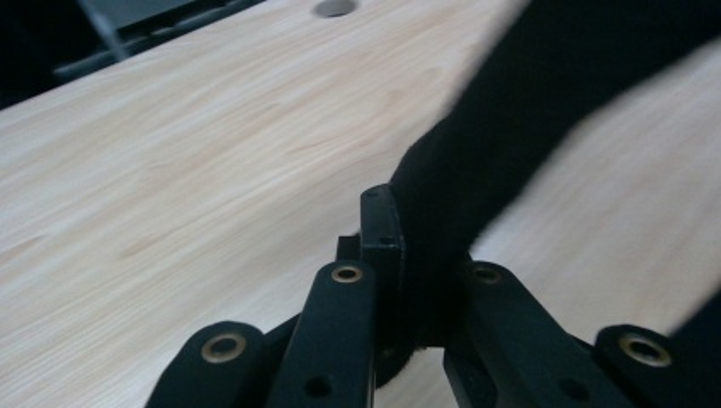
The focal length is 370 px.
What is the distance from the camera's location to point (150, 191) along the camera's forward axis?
0.244 m

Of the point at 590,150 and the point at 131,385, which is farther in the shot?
the point at 590,150

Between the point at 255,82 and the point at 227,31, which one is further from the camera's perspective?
the point at 227,31

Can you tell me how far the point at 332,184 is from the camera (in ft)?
0.753

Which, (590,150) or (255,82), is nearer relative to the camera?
(590,150)

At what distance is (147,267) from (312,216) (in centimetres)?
9.5

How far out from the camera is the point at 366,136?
0.838ft

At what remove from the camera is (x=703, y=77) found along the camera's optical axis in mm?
257

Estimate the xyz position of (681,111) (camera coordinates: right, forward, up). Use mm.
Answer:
(208, 237, 60)

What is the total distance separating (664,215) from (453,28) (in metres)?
0.240

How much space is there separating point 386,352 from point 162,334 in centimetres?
14.2

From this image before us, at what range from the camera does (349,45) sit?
0.342 m

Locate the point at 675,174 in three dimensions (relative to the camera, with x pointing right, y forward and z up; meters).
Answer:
(0.177, 0.206, 0.017)

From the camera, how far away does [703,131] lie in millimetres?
224

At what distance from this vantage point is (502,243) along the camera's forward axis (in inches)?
7.46

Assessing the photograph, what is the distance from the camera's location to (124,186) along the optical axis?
25.0 centimetres

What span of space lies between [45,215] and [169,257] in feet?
0.352
